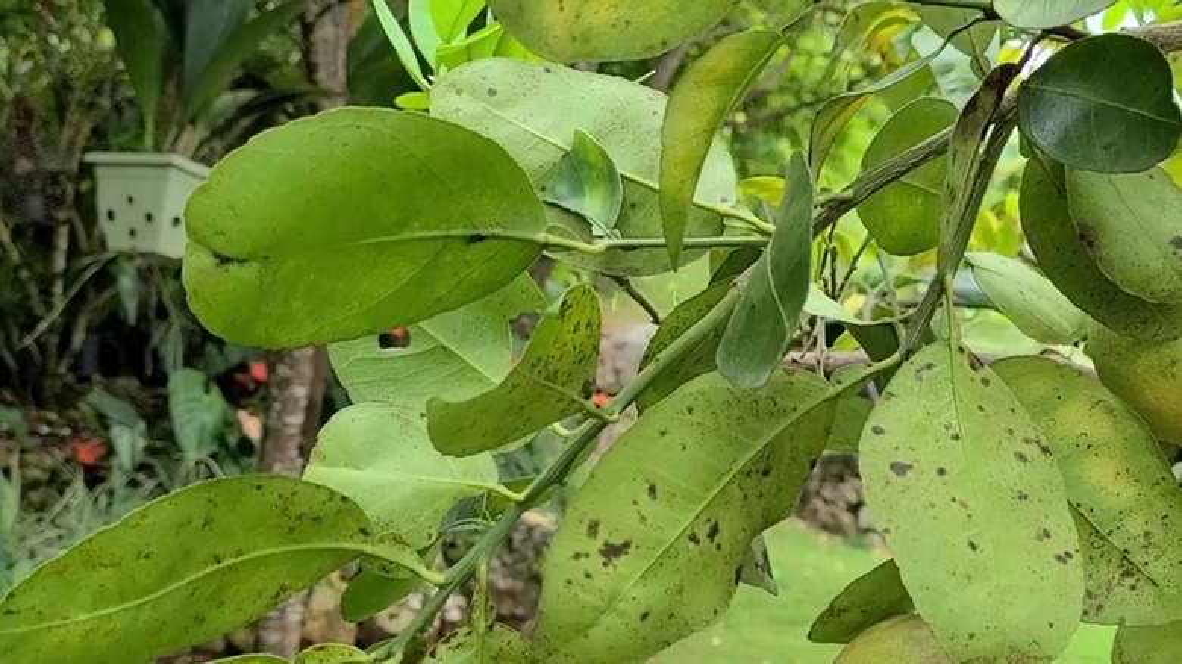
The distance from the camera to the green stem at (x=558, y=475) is 0.590 m.
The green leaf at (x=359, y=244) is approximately 0.064 m in width.
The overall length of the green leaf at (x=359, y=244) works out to 0.100 m.
